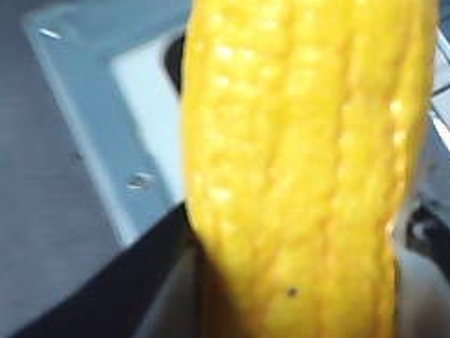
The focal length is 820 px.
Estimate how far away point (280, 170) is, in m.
0.110
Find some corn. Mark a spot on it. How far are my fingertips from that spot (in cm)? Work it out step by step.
Where the fingertips would meet: pixel (301, 222), depth ≈ 13.4 cm
Corn: pixel (313, 21), depth ≈ 11.0 cm
Ahead = object depth - fingertip depth = 11.0 - 13.4 = -2.4 cm
Right of the fingertips ≈ 0.2 cm
Down from the fingertips ≈ -3.2 cm
Total distance = sqrt(ahead^2 + right^2 + down^2) = sqrt((-2.4)^2 + 0.2^2 + (-3.2)^2) = 4.0 cm
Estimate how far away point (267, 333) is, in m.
0.113
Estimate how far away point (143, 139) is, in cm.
31.7
